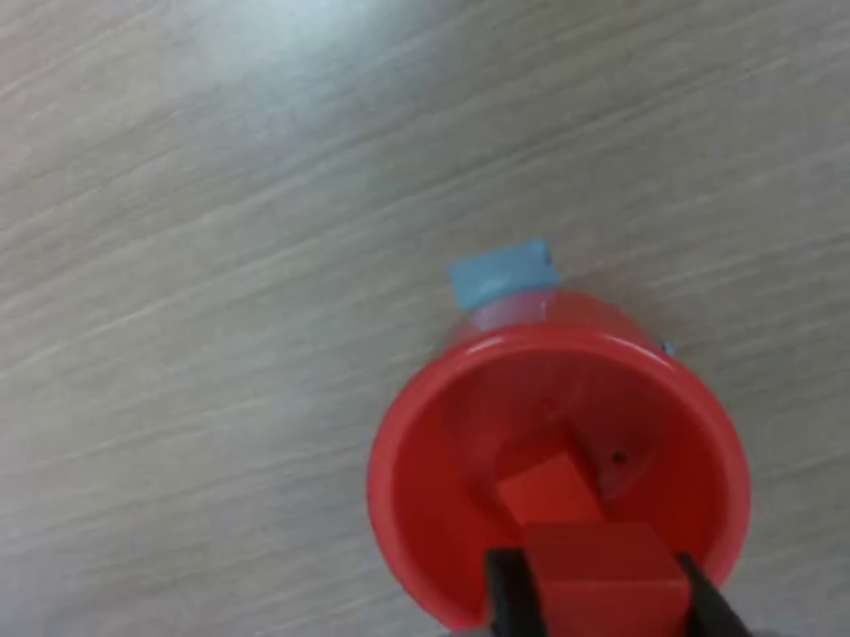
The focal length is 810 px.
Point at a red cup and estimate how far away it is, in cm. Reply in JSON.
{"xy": [547, 370], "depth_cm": 26.8}
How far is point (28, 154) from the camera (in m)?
0.276
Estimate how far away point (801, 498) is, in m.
0.276
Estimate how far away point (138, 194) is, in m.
0.275
